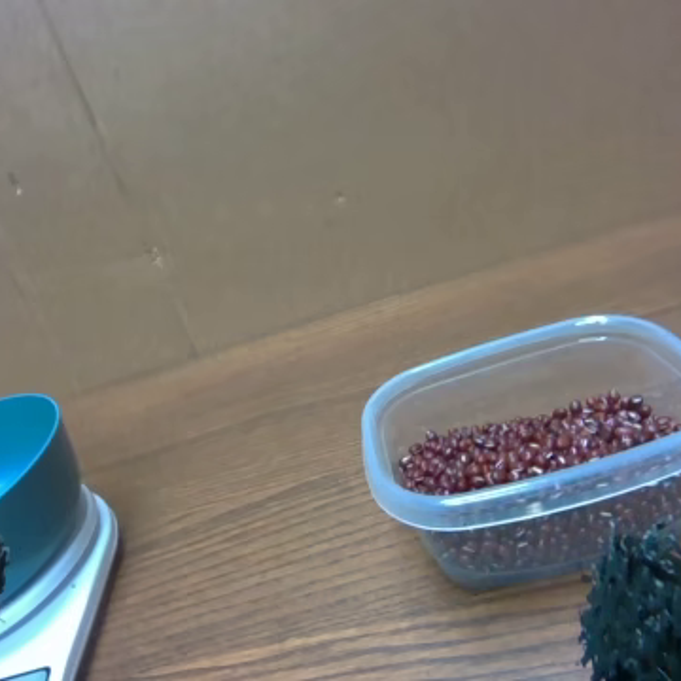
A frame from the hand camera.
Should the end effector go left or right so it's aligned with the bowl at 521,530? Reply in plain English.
I'm going with right.
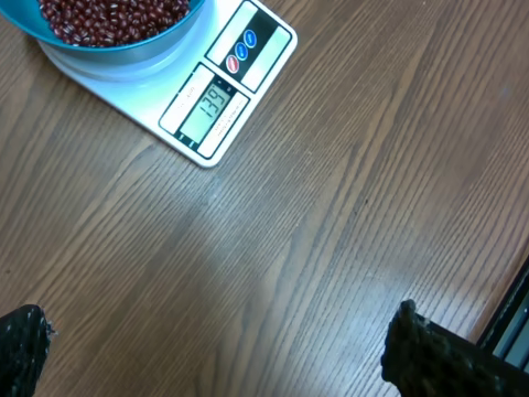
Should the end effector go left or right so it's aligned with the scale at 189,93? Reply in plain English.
I'm going with left.
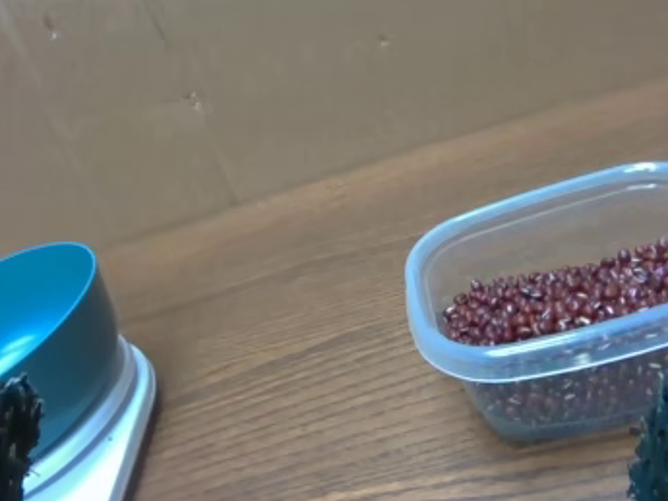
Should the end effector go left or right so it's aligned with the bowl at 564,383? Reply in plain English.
I'm going with right.
